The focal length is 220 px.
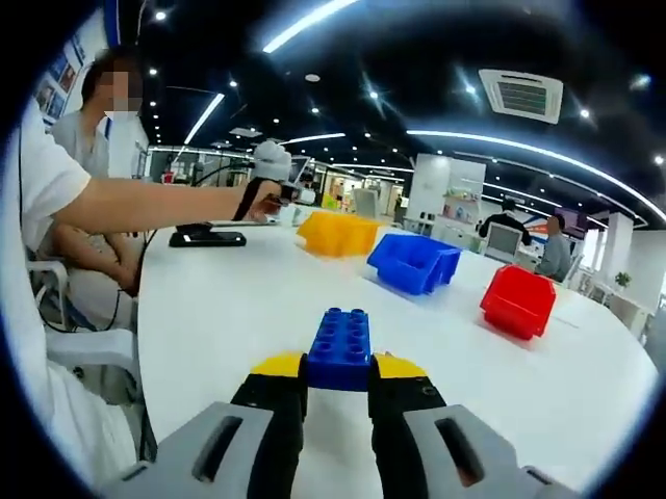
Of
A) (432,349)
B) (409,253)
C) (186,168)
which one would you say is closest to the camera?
(432,349)

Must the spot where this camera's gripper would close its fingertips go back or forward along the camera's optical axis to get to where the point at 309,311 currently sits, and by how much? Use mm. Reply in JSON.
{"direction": "forward", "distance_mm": 117}

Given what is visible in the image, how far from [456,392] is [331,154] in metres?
5.571

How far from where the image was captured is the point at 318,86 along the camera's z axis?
2.803m

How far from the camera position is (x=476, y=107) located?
2.200m

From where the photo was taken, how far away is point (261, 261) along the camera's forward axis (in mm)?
373

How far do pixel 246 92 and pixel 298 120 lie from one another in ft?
4.682

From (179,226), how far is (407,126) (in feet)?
14.285

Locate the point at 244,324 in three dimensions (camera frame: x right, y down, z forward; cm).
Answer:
(-9.2, 7.2, 19.4)

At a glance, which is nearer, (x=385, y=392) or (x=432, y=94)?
(x=385, y=392)

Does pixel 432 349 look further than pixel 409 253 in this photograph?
No

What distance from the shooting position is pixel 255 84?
108.08 inches

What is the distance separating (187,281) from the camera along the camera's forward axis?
0.799 ft

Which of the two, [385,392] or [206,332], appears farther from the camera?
[206,332]

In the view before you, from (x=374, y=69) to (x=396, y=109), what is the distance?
112.3cm

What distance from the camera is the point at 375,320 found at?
9.76 inches

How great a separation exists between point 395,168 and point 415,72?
2.946 meters

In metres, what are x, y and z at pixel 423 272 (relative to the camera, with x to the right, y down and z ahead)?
(0.131, 0.032, 0.317)

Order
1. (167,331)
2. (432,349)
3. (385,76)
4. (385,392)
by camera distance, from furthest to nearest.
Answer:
(385,76) → (432,349) → (167,331) → (385,392)

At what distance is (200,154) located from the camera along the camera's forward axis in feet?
14.756

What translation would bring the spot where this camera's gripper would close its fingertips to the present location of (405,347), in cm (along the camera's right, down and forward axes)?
(5.8, 4.3, 7.4)

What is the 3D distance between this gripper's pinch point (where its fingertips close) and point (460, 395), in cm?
11.5

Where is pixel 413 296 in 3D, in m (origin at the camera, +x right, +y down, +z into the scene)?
(0.122, 0.072, 0.331)

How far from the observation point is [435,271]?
332 millimetres

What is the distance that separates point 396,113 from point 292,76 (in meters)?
1.911

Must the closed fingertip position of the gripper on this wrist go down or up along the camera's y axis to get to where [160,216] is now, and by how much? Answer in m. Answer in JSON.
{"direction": "up", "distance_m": 0.108}

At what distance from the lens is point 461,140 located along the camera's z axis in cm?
353.5
